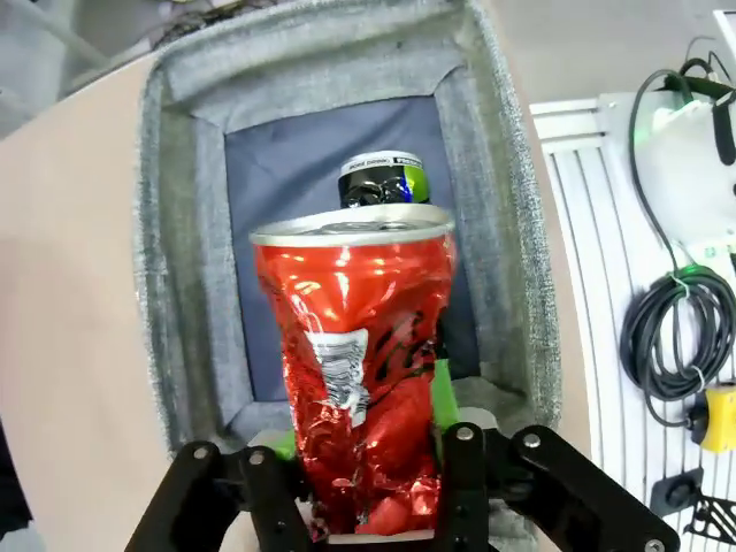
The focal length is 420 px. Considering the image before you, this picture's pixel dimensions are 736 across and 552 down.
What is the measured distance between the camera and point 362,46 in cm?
25.4

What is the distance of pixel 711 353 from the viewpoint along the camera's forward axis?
0.360 m

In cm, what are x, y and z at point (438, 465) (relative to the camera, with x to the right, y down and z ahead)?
(2.0, 5.3, 11.2)

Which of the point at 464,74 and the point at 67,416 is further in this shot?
the point at 67,416

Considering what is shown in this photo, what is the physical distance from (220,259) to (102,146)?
0.178 m

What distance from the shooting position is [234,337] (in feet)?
0.943

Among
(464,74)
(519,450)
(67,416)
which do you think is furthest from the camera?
(67,416)

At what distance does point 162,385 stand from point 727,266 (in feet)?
1.822

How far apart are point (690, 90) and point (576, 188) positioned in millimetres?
201

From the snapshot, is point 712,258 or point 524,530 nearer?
point 524,530

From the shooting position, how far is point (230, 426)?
0.281m

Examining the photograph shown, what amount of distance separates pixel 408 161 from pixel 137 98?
26.7cm

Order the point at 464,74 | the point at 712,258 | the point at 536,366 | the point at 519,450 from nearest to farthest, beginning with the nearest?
the point at 519,450 < the point at 536,366 < the point at 464,74 < the point at 712,258

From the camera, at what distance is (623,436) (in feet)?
1.298

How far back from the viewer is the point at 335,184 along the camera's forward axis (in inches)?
11.30

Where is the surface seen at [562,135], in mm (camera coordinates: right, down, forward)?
(218, -165, 411)

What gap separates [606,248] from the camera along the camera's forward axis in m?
0.404

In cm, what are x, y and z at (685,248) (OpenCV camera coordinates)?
(34.6, -3.7, 35.9)

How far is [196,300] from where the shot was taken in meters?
0.273

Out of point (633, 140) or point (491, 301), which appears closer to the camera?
point (491, 301)

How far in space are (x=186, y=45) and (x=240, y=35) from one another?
3.7 cm

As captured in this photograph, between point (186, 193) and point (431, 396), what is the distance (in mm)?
233

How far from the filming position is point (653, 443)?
1.279 feet
